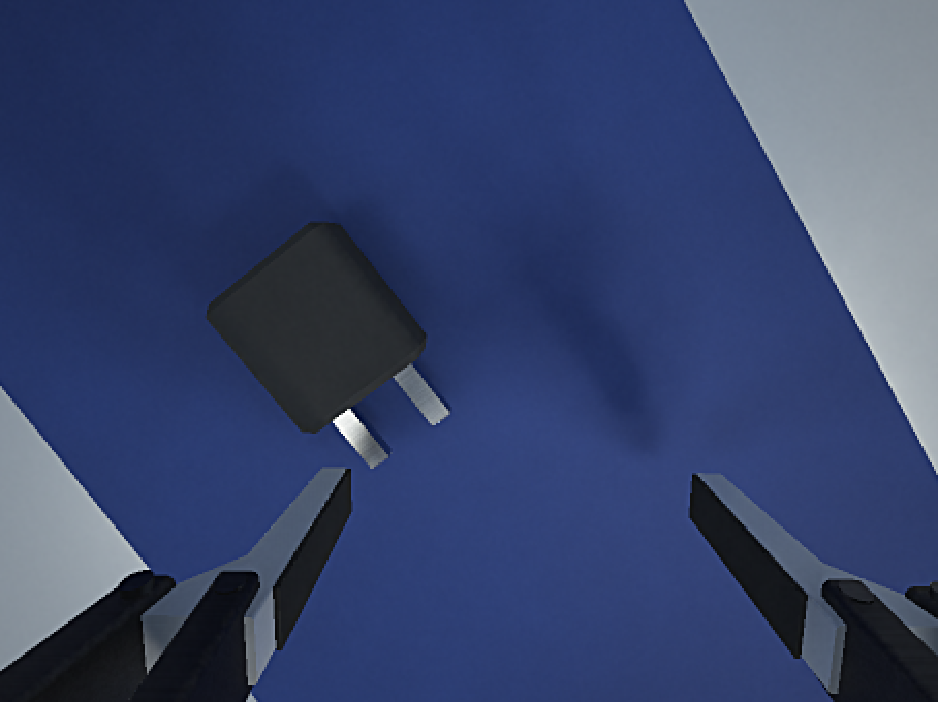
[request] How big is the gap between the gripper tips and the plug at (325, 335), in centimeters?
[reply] 6.5
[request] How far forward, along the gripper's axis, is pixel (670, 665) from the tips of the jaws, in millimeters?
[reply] 22
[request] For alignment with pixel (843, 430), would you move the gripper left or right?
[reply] right
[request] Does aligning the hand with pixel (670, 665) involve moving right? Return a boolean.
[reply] true
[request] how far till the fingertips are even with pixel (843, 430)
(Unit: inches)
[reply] 0.7
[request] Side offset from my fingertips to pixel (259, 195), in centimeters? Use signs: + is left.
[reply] +7.3
